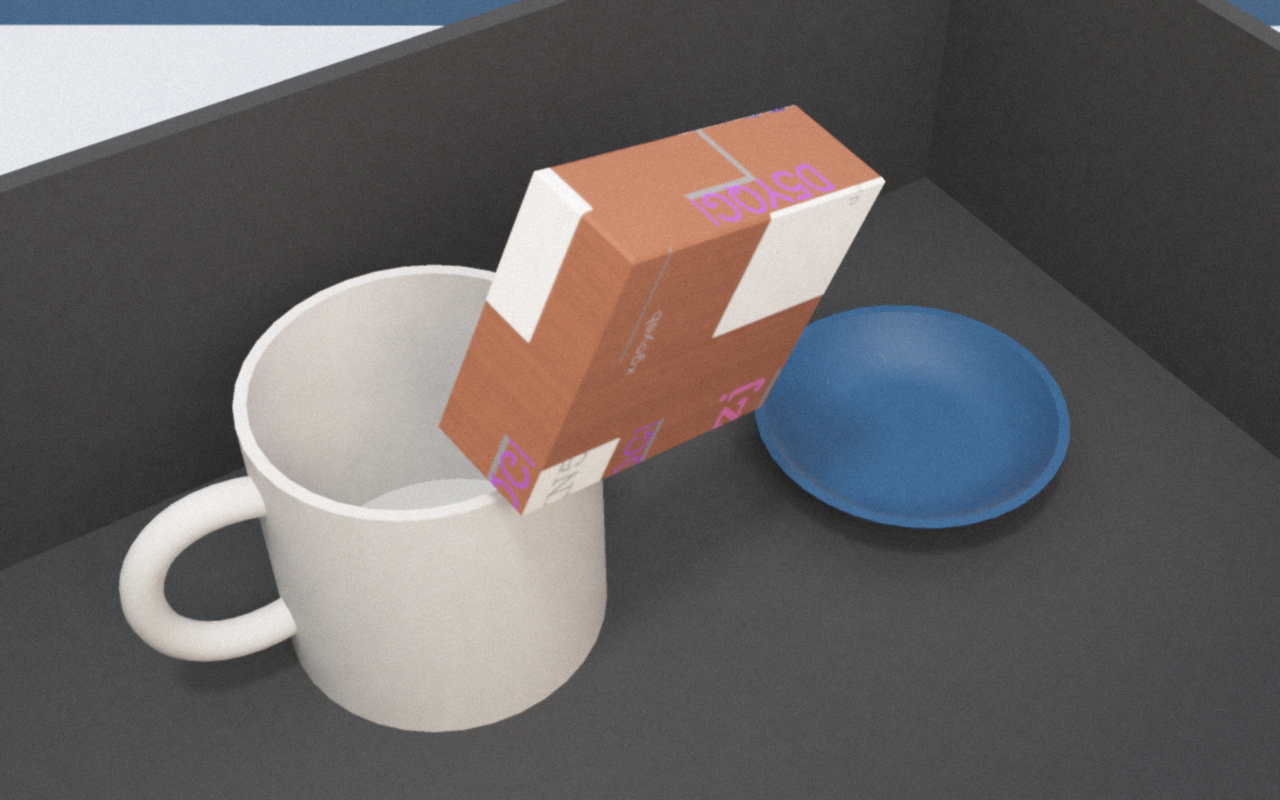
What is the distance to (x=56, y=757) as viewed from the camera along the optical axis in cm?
41.0

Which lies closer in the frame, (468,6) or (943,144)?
(943,144)

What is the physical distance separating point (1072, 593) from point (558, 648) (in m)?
0.14

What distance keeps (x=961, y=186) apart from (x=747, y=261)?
0.24 m

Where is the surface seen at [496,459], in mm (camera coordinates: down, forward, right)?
(13, 345, -30)

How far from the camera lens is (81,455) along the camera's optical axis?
443mm

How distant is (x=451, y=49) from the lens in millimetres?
428

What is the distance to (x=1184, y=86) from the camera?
0.45 m

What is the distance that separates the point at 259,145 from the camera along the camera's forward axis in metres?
0.41

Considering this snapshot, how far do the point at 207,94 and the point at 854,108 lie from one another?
25.1 centimetres

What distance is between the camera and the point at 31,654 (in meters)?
0.43

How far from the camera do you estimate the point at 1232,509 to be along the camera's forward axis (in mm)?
464

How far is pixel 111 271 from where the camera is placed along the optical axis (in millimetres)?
412

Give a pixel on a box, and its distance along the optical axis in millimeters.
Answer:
[651,299], 316 millimeters

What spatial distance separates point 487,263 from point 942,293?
15.1cm

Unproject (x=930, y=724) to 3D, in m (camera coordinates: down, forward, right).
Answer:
(0.082, 0.414, 0.074)

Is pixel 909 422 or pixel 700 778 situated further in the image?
pixel 909 422

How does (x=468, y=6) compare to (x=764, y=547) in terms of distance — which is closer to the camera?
(x=764, y=547)
